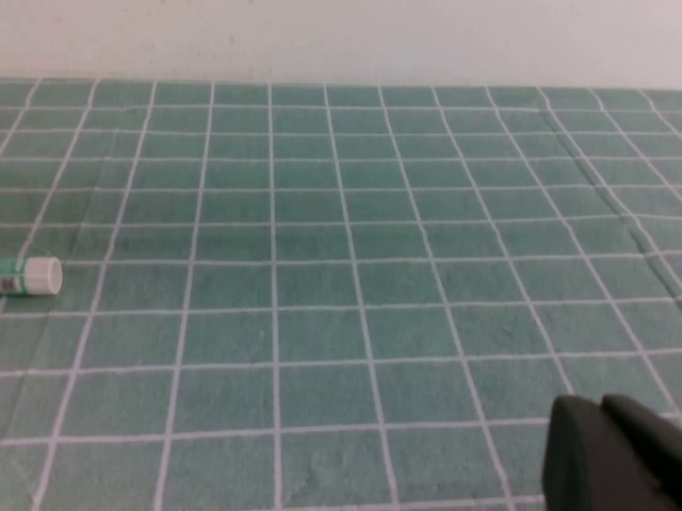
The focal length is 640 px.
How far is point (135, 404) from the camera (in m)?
0.286
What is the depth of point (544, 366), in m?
0.317
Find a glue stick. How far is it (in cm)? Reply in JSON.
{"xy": [34, 276], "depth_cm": 32.5}
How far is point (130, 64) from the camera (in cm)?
52.1
